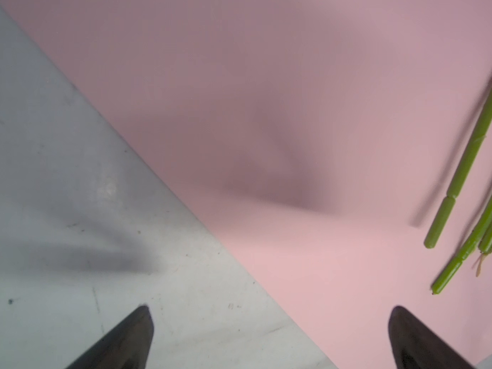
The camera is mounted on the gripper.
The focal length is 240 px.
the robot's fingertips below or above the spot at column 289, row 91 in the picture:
below
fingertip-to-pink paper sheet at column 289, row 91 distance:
8.7 cm
